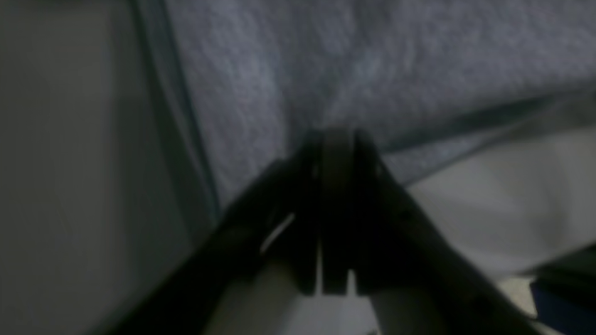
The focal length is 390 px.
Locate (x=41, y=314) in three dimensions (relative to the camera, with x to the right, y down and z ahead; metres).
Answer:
(-0.076, 0.044, 0.122)

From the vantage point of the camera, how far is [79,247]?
0.405 feet

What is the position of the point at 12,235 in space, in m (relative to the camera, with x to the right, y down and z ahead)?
(-0.084, 0.020, 0.121)

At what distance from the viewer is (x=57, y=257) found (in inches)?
4.83

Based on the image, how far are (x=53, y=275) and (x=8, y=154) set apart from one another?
3.8 cm

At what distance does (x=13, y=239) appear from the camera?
0.121 meters

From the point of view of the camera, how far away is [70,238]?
123 millimetres

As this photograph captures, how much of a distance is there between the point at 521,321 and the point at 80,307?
12.2 cm

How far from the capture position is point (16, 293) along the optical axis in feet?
0.398

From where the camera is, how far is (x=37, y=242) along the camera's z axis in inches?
4.82

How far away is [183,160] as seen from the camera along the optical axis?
0.125m

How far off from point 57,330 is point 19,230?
0.105ft

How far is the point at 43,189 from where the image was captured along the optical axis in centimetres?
12.3

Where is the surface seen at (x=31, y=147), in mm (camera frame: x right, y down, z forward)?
(-78, -6, 122)

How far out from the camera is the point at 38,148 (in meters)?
0.123
